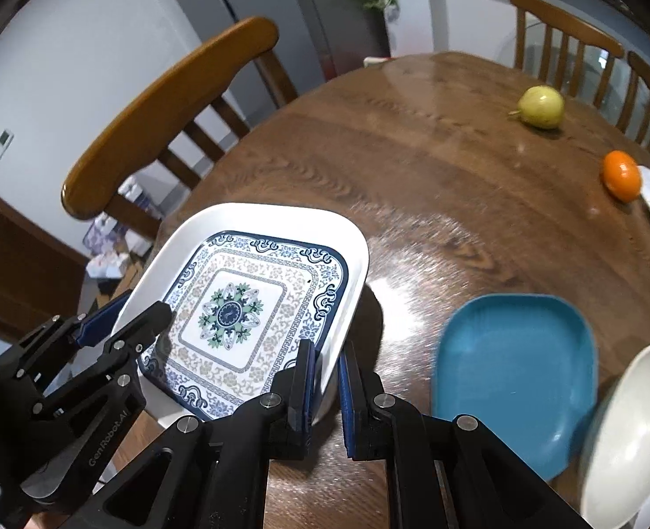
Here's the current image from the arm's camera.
Q1. How far does the point at 427,374 lie from the point of view of this shot?
A1. 164 millimeters.

Q2. Depth ordering question: the point at 422,302 in front of the point at 341,281 relative to the camera? Answer yes or no.
A2. No.

Q3. I'd like the distance from the camera to the point at 190,472.
A3. 47 millimeters, roughly.

Q4. Where along the depth axis is the point at 488,323, counting from the camera?
A4. Roughly 157 millimeters from the viewpoint.

